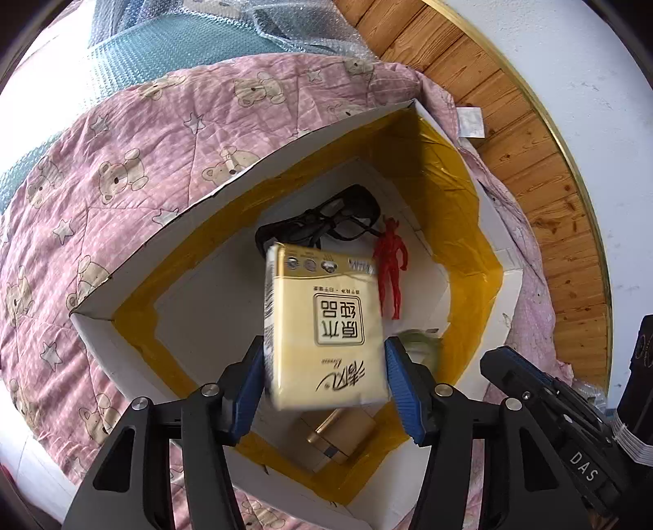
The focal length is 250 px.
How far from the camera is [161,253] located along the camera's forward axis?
0.11 metres

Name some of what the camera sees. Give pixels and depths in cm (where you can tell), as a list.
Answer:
- gold tissue pack (327, 326): 9.6 cm
- white cardboard box (229, 184): 10.6 cm
- pink bear-print quilt (123, 163)

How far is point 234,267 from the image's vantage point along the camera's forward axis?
0.20 m

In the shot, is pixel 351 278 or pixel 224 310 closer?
pixel 351 278

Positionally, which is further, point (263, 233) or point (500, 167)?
point (500, 167)

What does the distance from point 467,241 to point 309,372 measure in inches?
10.11

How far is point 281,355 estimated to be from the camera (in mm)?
90

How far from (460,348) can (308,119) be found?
30.4 centimetres

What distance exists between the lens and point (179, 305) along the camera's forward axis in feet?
0.57

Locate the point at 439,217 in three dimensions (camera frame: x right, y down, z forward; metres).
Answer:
(0.134, -0.070, 0.270)

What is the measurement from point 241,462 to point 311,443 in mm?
86

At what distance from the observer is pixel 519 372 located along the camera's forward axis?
4.07 inches

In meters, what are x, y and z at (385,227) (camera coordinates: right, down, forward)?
(0.069, -0.057, 0.282)

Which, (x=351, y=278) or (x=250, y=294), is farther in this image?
(x=250, y=294)

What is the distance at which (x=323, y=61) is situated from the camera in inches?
10.41

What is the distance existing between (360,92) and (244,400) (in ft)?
1.34

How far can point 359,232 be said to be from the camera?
0.875ft

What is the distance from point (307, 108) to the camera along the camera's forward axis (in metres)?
0.26
